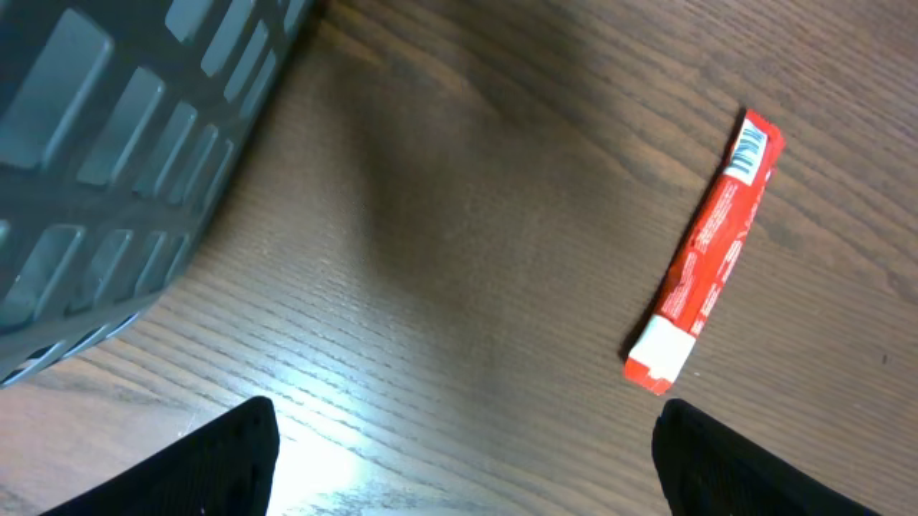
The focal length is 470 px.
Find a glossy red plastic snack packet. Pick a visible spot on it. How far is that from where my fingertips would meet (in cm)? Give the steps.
Where the fingertips would meet: at (457, 423), depth ≈ 9.5 cm
Glossy red plastic snack packet: at (709, 251), depth ≈ 23.7 cm
Ahead = object depth - fingertip depth = 23.7 - 9.5 = 14.2 cm
Right of the fingertips ≈ 12.7 cm
Down from the fingertips ≈ -3.7 cm
Total distance = √(ahead² + right² + down²) = √(14.2² + 12.7² + (-3.7)²) = 19.4 cm
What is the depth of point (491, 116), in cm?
23.2
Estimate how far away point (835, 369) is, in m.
0.257
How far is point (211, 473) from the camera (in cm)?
7.3
